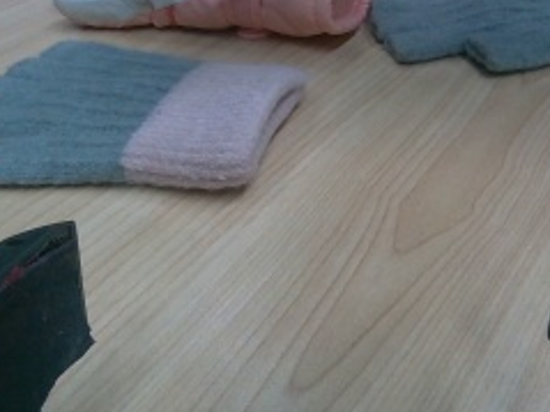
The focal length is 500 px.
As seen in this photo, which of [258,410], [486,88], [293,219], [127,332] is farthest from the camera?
[486,88]

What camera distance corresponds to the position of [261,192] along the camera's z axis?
190mm

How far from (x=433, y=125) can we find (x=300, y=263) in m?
0.096

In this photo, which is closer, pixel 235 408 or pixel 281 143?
pixel 235 408

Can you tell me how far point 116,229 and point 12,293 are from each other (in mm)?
110

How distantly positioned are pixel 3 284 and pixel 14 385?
0.050 ft

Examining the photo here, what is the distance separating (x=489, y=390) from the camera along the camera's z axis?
127 mm

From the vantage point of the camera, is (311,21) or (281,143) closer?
(281,143)

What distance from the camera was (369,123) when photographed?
22.1 centimetres

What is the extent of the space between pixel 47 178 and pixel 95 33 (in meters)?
0.150

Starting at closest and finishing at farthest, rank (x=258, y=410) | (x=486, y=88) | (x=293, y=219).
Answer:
(x=258, y=410), (x=293, y=219), (x=486, y=88)

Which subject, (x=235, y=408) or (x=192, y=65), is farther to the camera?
(x=192, y=65)

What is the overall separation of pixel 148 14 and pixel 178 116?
0.406ft

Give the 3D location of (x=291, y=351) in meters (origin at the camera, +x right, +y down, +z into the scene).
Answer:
(0.004, 0.041, 0.139)

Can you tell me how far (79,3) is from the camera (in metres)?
0.304

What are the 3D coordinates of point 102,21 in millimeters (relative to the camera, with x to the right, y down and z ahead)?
(-105, -112, 308)

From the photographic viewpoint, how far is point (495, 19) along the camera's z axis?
0.264 m

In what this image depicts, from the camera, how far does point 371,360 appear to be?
135 millimetres

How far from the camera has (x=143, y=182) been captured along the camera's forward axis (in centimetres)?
19.5

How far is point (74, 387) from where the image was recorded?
13.4 cm

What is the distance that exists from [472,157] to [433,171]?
0.061 feet

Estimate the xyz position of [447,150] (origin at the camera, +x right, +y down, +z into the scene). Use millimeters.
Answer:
(69, -22, 203)

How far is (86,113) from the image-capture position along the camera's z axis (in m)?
0.222
